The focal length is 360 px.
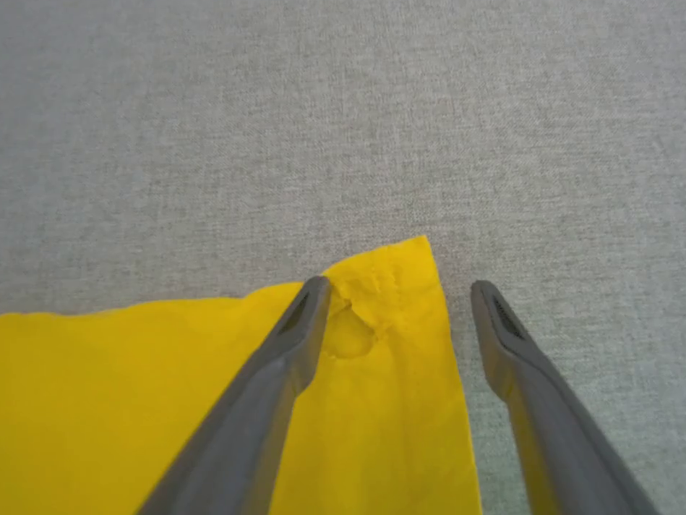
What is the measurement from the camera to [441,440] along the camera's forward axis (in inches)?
3.90

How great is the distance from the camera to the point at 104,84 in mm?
159

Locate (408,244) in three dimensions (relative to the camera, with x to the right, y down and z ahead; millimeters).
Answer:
(21, -4, 112)

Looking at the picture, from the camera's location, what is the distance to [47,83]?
16.6 centimetres

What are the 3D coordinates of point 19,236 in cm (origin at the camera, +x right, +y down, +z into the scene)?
(-11.8, -0.8, 14.3)

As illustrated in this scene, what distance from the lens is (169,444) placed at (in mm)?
114

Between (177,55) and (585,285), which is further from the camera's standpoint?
(177,55)

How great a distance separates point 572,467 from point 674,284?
3.33 inches

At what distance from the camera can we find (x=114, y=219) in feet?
0.450

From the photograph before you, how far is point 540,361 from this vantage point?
7.2 centimetres

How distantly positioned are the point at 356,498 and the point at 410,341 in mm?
46

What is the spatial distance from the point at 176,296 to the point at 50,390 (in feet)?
0.163

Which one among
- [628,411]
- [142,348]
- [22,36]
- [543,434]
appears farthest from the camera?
[22,36]

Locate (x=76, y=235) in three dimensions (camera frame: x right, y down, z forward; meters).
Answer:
(-0.094, -0.008, 0.138)

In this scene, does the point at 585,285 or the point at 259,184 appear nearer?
the point at 585,285

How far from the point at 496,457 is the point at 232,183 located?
4.78 inches

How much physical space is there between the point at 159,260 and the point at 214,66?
8.2 cm

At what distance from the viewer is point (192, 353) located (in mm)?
119

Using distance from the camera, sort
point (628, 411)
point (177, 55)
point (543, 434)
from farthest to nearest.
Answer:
point (177, 55) → point (628, 411) → point (543, 434)

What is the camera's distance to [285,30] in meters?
0.151

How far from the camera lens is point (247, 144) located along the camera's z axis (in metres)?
0.136

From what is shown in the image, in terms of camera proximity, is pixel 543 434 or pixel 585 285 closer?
pixel 543 434

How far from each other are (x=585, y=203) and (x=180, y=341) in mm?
138
